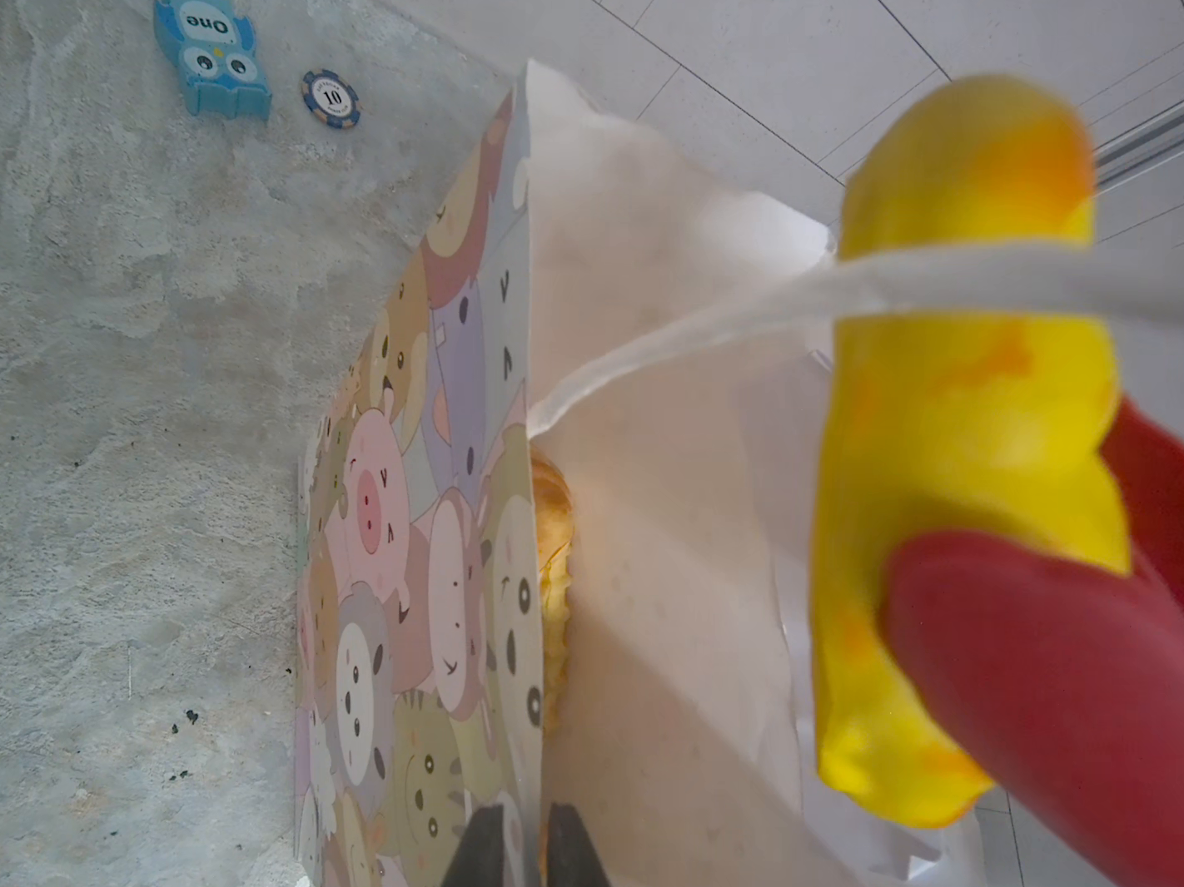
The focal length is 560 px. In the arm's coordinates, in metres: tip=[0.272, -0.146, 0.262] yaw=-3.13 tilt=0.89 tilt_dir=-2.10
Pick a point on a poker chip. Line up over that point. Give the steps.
Poker chip: pixel (327, 95)
Where the gripper would land: (438, 790)
Error right in the picture ≈ -0.010 m
Error up in the picture ≈ 0.377 m
Picture right, in the arm's axes = (cos(yaw), sin(yaw)) = (cos(-3.13), sin(-3.13)) = (-1.000, -0.012)
Picture up, in the arm's axes = (-sin(yaw), cos(yaw)) = (0.012, -1.000)
Move = error right × picture right + error up × picture up = -0.010 × (-1.000, -0.012) + 0.377 × (0.012, -1.000) = (0.015, -0.377) m
Goal = tip + move = (0.272, -0.146) + (0.015, -0.377) = (0.287, -0.523) m
Distance to move = √(0.015² + (-0.377)²) = 0.377 m
Lined up to begin with (within 0.02 m)? 0.377 ≥ 0.02, so no
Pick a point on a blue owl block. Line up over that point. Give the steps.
Blue owl block: pixel (205, 39)
Where the gripper would land: (438, 790)
Error right in the picture ≈ -0.080 m
Error up in the picture ≈ 0.363 m
Picture right, in the arm's axes = (cos(yaw), sin(yaw)) = (cos(-3.13), sin(-3.13)) = (-1.000, -0.012)
Picture up, in the arm's axes = (-sin(yaw), cos(yaw)) = (0.012, -1.000)
Move = error right × picture right + error up × picture up = -0.080 × (-1.000, -0.012) + 0.363 × (0.012, -1.000) = (0.084, -0.362) m
Goal = tip + move = (0.272, -0.146) + (0.084, -0.362) = (0.356, -0.508) m
Distance to move = √(0.084² + (-0.362)²) = 0.372 m
Lined up to begin with (within 0.02 m)? 0.372 ≥ 0.02, so no
